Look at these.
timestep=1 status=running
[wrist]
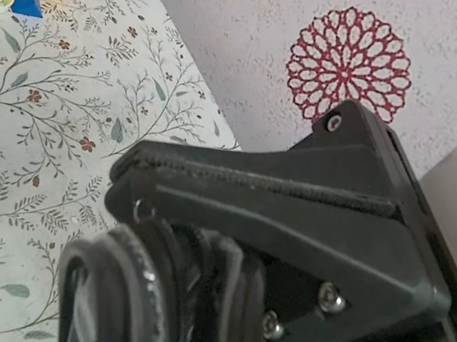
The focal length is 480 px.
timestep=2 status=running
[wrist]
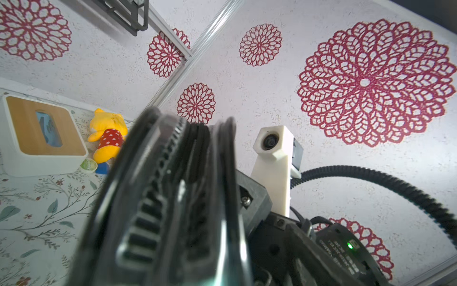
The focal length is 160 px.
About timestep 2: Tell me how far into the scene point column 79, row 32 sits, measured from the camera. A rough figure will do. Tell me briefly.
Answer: Roughly 47 cm.
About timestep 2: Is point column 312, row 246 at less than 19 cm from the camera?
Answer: yes
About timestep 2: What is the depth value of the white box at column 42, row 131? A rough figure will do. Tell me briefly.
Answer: Its depth is about 37 cm.
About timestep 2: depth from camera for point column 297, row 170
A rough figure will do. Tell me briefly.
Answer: Point column 297, row 170 sits about 15 cm away.
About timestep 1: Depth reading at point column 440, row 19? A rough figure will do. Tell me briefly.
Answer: That's 62 cm.
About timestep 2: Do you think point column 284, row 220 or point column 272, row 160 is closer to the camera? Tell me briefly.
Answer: Closer: point column 284, row 220
